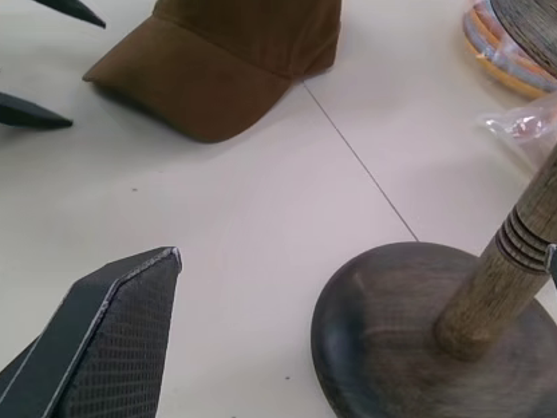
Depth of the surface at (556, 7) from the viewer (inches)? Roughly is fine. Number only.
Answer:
6
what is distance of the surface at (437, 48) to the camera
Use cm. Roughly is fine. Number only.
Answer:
55
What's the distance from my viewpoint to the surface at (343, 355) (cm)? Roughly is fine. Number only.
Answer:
28
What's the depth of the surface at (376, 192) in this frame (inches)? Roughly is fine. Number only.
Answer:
15
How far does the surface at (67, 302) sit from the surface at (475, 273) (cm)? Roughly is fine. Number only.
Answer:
23
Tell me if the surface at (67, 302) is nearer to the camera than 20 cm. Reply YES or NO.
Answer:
YES
